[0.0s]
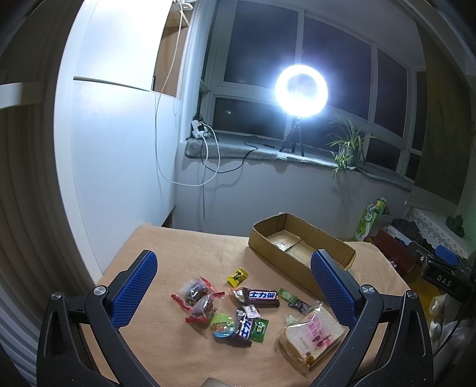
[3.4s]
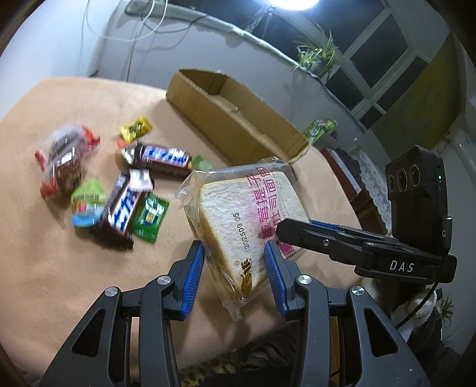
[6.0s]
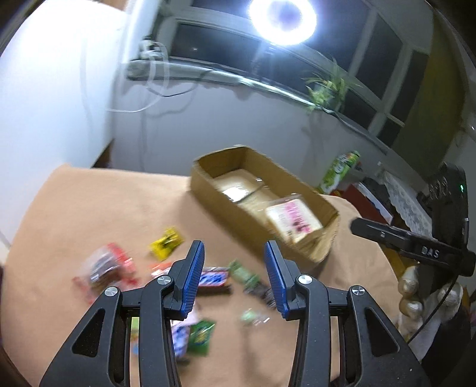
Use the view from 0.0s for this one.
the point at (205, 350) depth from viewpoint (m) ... 0.211
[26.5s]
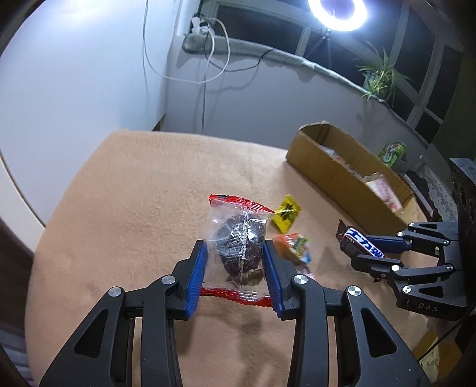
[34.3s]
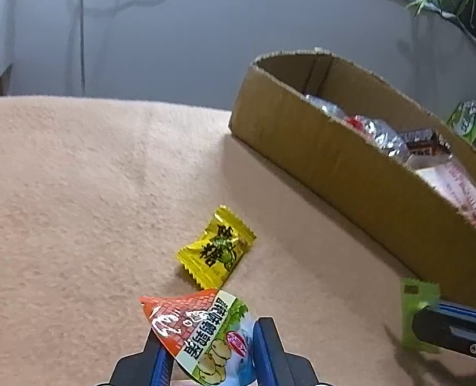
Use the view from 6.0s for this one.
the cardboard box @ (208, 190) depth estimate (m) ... 0.286
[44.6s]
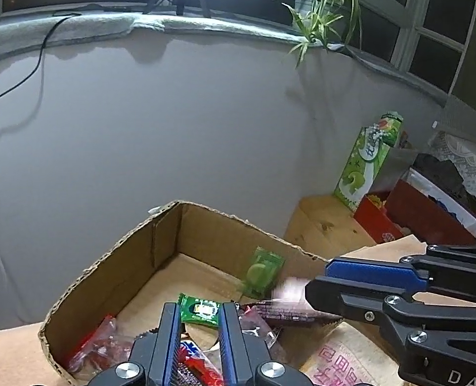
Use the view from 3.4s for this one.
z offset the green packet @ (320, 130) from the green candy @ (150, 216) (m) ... 0.721
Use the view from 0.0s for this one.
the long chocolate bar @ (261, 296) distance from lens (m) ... 0.311
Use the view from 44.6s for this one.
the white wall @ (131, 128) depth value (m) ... 0.533
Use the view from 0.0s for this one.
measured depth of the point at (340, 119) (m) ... 1.405
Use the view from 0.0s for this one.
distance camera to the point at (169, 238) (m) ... 0.462
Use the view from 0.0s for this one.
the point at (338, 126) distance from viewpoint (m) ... 1.447
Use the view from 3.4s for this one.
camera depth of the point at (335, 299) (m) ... 0.063
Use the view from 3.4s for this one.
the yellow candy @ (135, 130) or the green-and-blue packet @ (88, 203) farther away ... yellow candy
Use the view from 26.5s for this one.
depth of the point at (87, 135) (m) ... 0.205
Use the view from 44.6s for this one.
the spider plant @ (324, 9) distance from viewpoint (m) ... 0.508
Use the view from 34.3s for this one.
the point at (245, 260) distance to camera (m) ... 0.186
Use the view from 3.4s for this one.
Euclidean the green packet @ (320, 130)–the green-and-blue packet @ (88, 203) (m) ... 1.036
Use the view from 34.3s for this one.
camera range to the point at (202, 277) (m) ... 0.165
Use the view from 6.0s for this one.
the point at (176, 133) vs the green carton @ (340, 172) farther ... green carton @ (340, 172)
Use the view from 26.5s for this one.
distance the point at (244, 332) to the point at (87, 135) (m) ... 0.328
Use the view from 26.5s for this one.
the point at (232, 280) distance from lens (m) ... 0.106
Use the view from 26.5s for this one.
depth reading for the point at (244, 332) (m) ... 0.121
